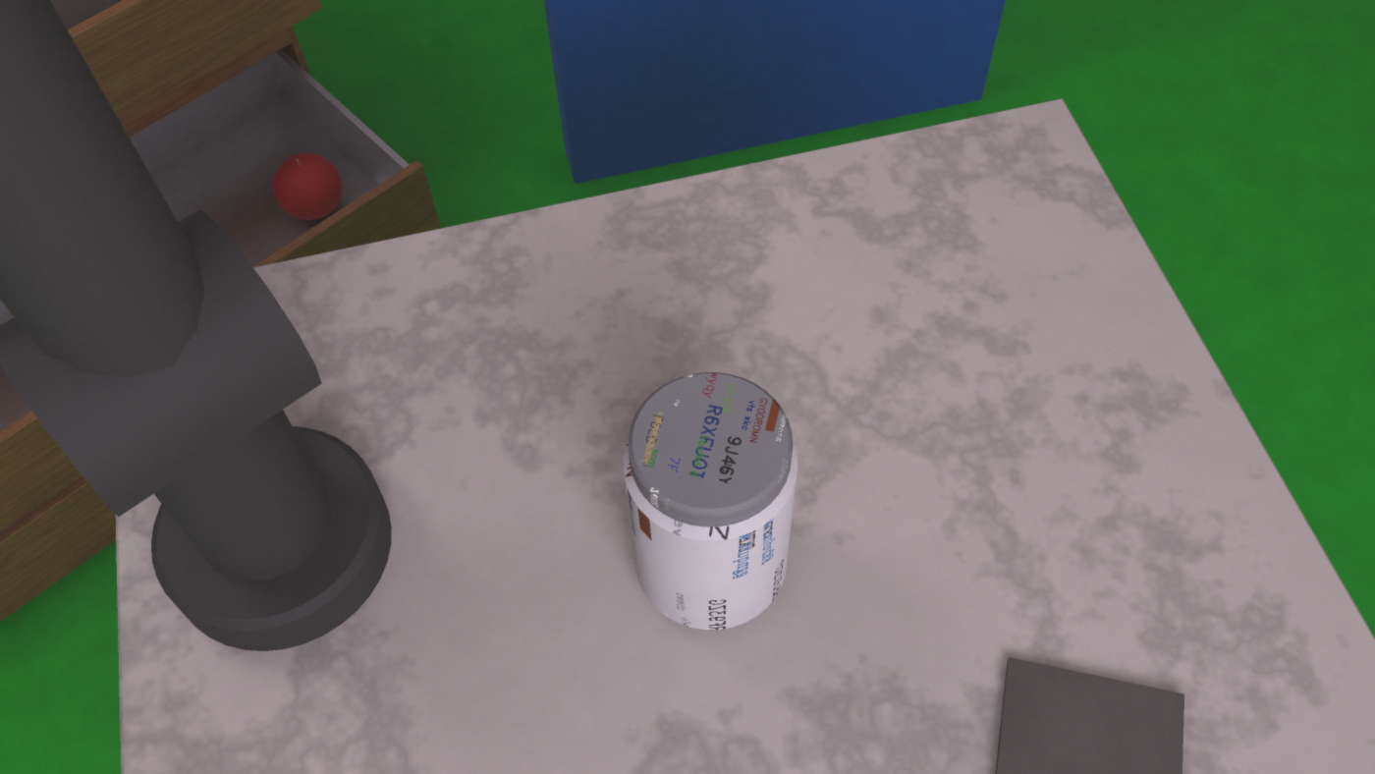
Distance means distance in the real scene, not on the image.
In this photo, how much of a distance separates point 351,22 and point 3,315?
2.315 feet

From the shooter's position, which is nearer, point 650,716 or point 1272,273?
point 650,716

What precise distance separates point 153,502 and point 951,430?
427mm

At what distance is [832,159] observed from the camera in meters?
0.800

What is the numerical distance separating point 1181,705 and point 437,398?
0.412 m

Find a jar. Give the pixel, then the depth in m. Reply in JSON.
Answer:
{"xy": [710, 498], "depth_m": 0.532}

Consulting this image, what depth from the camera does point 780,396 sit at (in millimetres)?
707

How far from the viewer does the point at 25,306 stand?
43.9 centimetres

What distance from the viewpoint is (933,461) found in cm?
68.4

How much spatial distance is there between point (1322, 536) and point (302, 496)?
4.051ft

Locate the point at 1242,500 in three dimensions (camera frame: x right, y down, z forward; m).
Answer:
(0.289, 0.059, 0.668)

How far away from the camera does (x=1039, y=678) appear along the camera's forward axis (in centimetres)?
61.4

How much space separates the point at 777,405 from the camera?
55.7 cm

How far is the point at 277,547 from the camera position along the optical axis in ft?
1.962

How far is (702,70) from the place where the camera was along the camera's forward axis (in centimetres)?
162.2

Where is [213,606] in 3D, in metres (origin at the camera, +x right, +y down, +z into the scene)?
(-0.225, 0.104, 0.609)

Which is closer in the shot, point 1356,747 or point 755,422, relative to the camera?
point 755,422

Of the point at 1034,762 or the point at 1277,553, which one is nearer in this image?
the point at 1034,762
